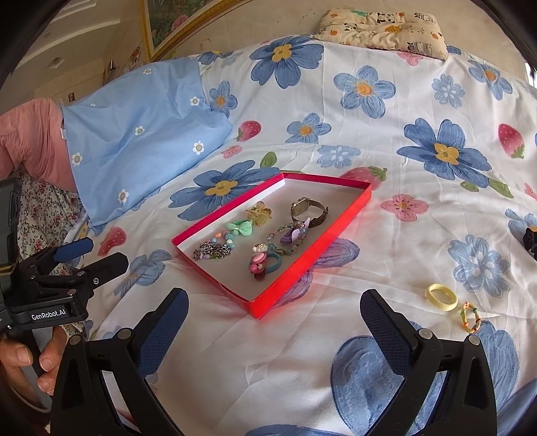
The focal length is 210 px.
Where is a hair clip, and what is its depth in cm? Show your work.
Pixel: (260, 214)
Edge pixels: (254, 206), (266, 223)
Size in the image = sqrt((266 - 254)**2 + (223 - 206)**2) = 21 px
Real size ~ 3.4 cm
Depth = focal length * real size / size in the image = 210 * 3.4 / 21 = 34.0 cm
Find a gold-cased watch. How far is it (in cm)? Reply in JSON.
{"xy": [301, 205], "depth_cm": 33.9}
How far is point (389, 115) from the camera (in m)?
0.449
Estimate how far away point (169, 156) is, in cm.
61.1
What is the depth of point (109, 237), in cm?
41.3
